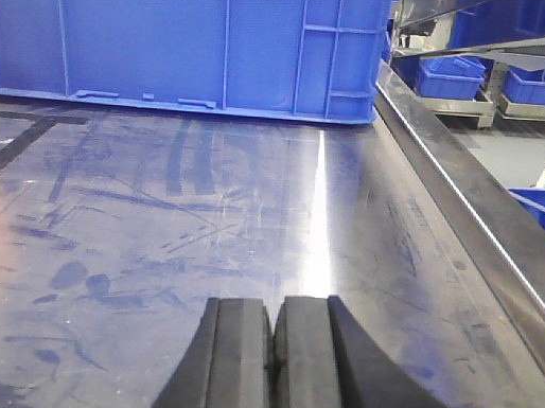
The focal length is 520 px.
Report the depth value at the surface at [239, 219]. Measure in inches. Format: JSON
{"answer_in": 12.4}

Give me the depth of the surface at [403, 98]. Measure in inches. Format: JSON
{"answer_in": 20.8}

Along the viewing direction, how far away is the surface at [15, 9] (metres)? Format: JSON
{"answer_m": 0.442}

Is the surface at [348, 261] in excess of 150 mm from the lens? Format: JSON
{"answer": true}

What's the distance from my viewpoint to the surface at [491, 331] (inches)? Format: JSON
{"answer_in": 9.3}

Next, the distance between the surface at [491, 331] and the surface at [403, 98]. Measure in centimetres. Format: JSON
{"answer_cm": 33.7}

